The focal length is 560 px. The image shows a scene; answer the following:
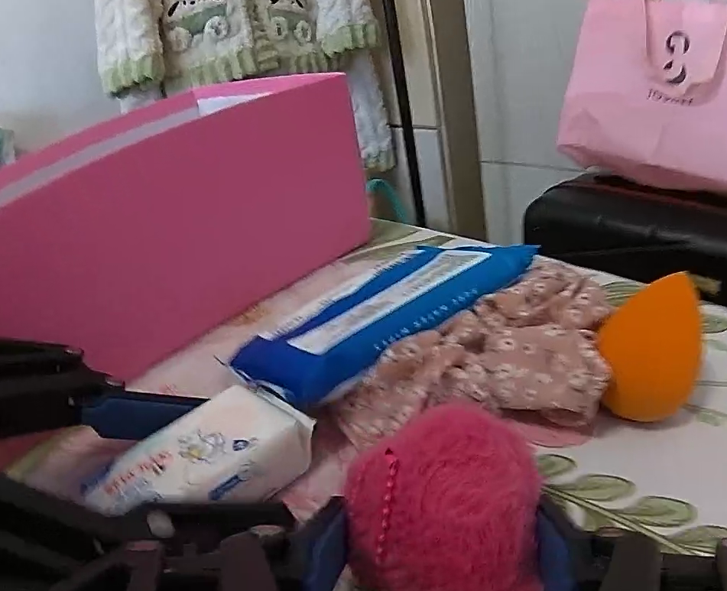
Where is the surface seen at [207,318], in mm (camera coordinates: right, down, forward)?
(-83, 11, 297)

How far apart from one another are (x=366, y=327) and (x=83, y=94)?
60.96 inches

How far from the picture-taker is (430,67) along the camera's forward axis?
1.155 meters

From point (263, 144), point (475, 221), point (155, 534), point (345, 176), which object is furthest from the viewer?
point (475, 221)

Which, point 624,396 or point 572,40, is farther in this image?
point 572,40

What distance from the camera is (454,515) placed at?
0.111 metres

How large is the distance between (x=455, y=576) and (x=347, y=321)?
12.6 cm

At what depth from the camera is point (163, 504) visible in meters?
0.145

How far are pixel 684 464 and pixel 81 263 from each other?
0.853 feet

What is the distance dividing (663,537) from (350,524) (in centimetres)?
9.3

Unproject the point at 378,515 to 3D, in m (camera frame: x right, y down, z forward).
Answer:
(0.003, 0.048, 0.118)

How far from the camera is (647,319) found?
17.1 cm

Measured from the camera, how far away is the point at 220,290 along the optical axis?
0.300 meters

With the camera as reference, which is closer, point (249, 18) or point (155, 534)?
point (155, 534)

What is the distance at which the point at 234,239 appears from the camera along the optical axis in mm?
298

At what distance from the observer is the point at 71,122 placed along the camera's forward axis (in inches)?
55.13

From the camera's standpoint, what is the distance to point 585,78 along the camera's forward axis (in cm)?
72.5

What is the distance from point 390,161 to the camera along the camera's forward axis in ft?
4.358

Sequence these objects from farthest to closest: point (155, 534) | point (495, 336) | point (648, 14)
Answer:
1. point (648, 14)
2. point (495, 336)
3. point (155, 534)

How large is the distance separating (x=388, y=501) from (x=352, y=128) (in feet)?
0.859

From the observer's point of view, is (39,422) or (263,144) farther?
(263,144)

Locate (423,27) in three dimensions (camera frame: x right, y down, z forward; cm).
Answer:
(10.9, -57.6, 111.9)

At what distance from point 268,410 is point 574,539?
0.406 ft
